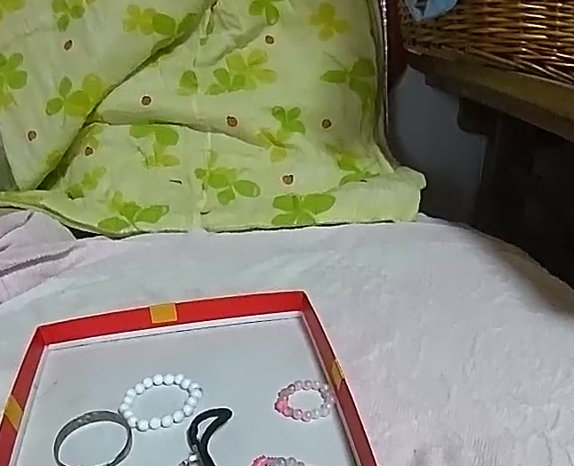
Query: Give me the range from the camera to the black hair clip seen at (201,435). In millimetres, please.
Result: 383 mm
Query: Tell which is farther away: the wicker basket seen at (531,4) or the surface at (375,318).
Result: The wicker basket seen at (531,4)
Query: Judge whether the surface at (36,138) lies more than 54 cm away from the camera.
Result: Yes
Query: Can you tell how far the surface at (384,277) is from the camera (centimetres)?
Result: 64.7 cm
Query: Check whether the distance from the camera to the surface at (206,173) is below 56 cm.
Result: No
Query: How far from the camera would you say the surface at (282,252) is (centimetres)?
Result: 71.6 cm
